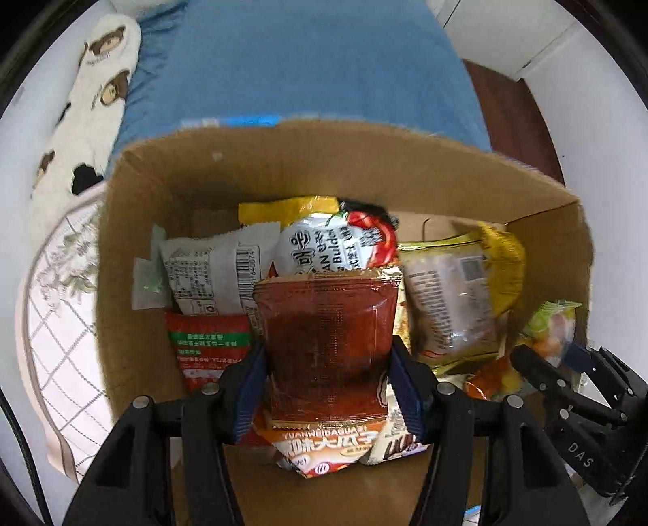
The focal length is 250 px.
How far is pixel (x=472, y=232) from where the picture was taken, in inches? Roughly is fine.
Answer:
8 inches
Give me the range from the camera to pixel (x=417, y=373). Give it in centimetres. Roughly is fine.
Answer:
8 centimetres
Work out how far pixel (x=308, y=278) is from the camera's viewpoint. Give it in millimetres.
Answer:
99 millimetres
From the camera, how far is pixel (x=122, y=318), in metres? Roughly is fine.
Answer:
0.10 metres
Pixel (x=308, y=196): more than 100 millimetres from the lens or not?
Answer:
yes
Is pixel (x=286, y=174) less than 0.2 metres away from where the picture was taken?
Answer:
yes
